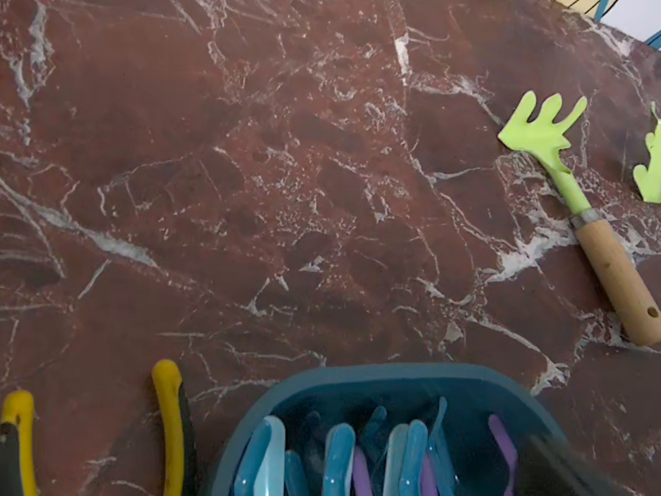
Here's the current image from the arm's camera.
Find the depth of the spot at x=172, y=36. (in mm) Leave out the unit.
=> 314
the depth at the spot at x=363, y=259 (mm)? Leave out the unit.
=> 324
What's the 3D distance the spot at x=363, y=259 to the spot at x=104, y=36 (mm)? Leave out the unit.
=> 198
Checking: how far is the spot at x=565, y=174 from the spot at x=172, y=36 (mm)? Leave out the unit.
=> 305
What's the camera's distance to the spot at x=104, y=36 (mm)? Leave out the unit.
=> 291
